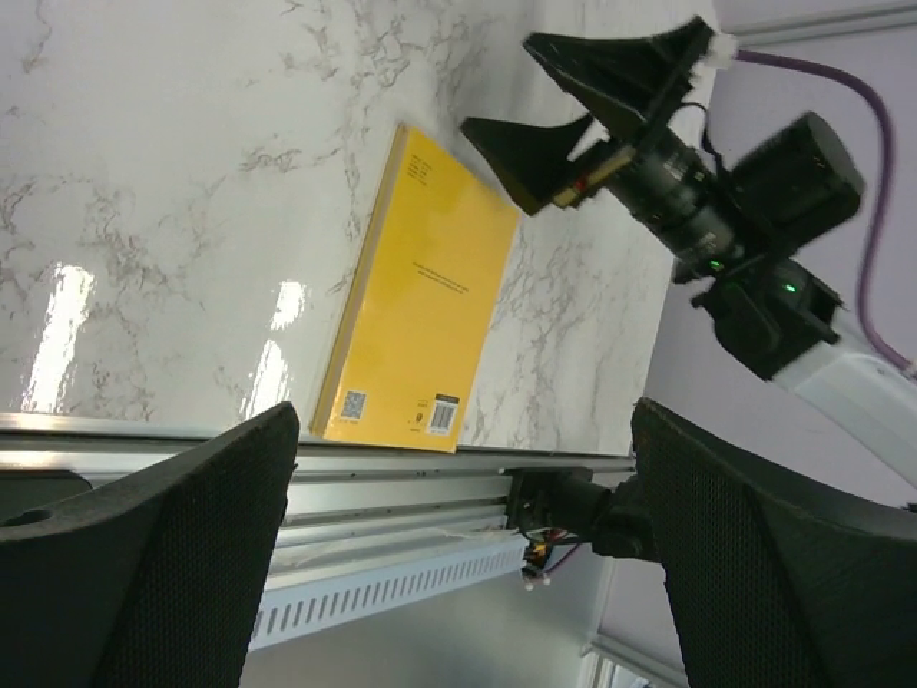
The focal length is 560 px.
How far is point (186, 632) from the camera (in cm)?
9.3
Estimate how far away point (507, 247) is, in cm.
48.6
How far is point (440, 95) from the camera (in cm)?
40.9
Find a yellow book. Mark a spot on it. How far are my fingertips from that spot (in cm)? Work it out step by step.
Where the fingertips would meet: pixel (460, 415), depth ≈ 14.9 cm
Yellow book: pixel (399, 379), depth ≈ 40.4 cm
Forward = object depth − fingertip depth = 40.4 − 14.9 = 25.5 cm
Right of the fingertips ≈ -4.7 cm
Down from the fingertips ≈ 0.5 cm
Total distance = √(forward² + right² + down²) = √(25.5² + (-4.7)² + 0.5²) = 25.9 cm
